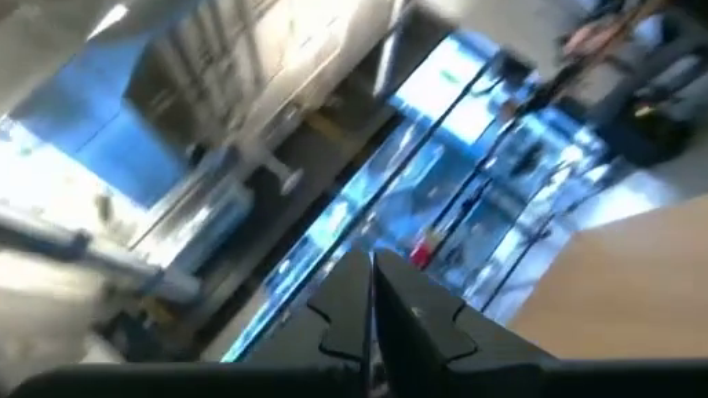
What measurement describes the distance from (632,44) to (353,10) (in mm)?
2279

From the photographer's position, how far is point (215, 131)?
11.204 feet

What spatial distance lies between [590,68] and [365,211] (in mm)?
2574

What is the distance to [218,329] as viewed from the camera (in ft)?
15.93

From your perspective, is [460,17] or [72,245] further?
[460,17]

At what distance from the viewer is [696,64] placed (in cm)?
322.3

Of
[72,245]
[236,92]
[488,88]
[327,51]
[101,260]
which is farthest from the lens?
[488,88]

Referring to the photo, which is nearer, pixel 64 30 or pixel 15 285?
pixel 64 30

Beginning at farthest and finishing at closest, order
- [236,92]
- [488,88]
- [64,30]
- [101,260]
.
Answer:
[488,88]
[236,92]
[101,260]
[64,30]

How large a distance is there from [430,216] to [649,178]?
7.051 feet

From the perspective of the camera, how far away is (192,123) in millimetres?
3096

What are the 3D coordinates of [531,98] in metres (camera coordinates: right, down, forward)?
(1.808, -1.031, 4.619)

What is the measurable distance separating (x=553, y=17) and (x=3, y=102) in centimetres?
455.4

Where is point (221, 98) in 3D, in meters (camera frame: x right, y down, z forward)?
(-0.958, -0.724, 3.182)

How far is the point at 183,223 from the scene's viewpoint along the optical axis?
4010 millimetres

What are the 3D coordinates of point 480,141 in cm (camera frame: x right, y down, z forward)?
(136.2, -62.9, 490.0)

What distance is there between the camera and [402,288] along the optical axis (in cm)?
8.3

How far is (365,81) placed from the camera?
5.14 meters

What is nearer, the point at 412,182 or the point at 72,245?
the point at 72,245

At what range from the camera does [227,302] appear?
16.046 ft

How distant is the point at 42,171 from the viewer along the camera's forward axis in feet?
7.03

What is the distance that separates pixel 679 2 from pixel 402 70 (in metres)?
2.67

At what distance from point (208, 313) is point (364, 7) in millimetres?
3531
